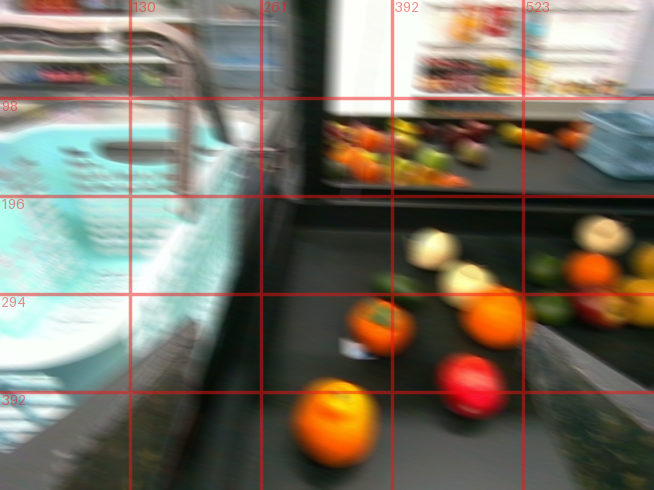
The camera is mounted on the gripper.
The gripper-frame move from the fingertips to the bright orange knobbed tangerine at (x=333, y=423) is 0.1 cm left, 32.4 cm down and 21.7 cm forward.
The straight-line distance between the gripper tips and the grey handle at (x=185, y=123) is 21.8 cm.
